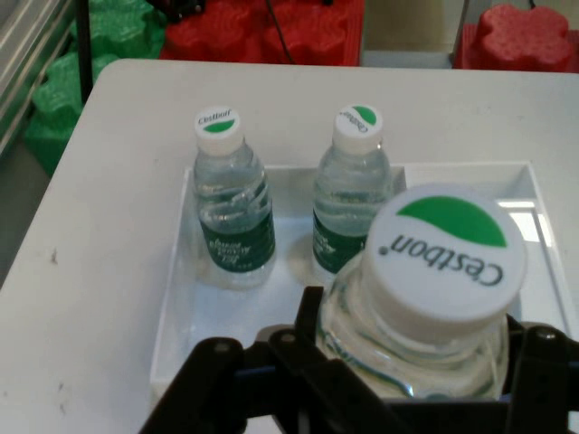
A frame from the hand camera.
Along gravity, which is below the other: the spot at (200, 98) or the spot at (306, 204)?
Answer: the spot at (200, 98)
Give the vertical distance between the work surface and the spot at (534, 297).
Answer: roughly 7.3 centimeters
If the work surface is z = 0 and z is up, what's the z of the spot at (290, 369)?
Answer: roughly 33.3 centimeters
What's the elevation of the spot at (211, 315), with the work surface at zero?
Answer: roughly 0.0 centimeters
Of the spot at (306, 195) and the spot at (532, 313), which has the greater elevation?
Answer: the spot at (532, 313)
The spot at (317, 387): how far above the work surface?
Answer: roughly 34.3 centimeters
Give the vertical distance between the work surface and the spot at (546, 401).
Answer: roughly 34.2 centimeters
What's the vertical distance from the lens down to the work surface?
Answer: roughly 45.0 centimeters
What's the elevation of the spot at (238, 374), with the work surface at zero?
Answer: roughly 32.5 centimeters
